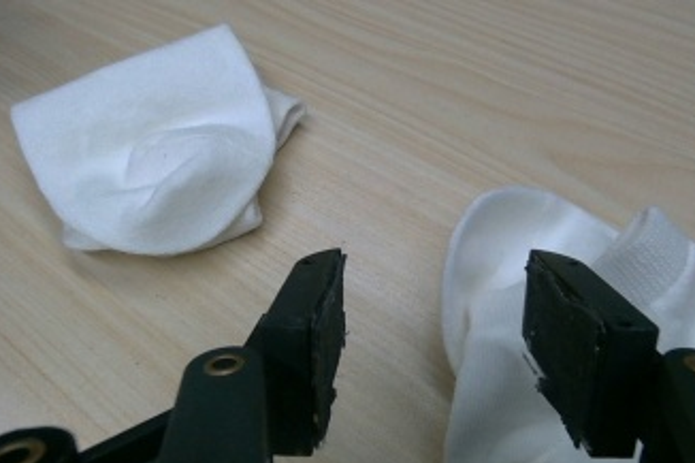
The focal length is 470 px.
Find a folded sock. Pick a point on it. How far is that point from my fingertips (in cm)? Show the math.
Where the fingertips would meet: at (430, 282), depth ≈ 11.2 cm
Folded sock: at (158, 161), depth ≈ 15.2 cm
Forward = object depth − fingertip depth = 15.2 − 11.2 = 4.0 cm
Right of the fingertips ≈ -8.6 cm
Down from the fingertips ≈ -3.8 cm
Distance = √(forward² + right² + down²) = √(4.0² + (-8.6)² + (-3.8)²) = 10.2 cm
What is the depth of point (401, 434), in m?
0.124
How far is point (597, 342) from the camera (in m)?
0.068
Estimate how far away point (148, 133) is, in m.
0.162
